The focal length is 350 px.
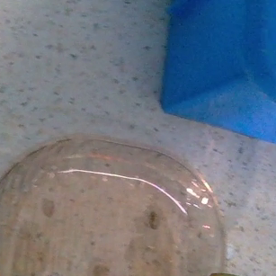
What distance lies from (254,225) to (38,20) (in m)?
0.194

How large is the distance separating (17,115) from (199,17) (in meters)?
0.112

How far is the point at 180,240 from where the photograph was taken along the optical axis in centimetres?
21.9

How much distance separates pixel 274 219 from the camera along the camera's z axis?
0.850 ft

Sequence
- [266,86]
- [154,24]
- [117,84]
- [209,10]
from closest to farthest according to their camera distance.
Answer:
1. [266,86]
2. [209,10]
3. [117,84]
4. [154,24]

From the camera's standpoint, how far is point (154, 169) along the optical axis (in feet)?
0.717

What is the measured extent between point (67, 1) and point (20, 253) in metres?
0.146

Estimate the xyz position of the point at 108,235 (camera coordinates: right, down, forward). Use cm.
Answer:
(-1.7, 5.6, 19.7)

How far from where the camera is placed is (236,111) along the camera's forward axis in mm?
198

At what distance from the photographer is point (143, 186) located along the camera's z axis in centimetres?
21.3

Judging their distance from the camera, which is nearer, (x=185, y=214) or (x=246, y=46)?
(x=246, y=46)

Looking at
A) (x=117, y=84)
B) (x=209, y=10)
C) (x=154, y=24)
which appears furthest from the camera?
(x=154, y=24)

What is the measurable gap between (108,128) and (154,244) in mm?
74

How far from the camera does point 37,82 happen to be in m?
0.192

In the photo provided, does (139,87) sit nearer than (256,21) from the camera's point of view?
No

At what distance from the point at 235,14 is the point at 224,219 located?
13.2 cm

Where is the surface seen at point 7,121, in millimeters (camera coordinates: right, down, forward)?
(-69, -9, 181)

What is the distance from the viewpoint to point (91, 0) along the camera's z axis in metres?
0.217

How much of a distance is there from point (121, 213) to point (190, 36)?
0.107 meters

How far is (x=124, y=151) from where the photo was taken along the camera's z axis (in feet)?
0.691

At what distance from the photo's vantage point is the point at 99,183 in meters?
0.199

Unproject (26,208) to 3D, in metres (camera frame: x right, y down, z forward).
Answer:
(-0.059, 0.037, 0.177)

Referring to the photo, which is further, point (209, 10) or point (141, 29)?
point (141, 29)
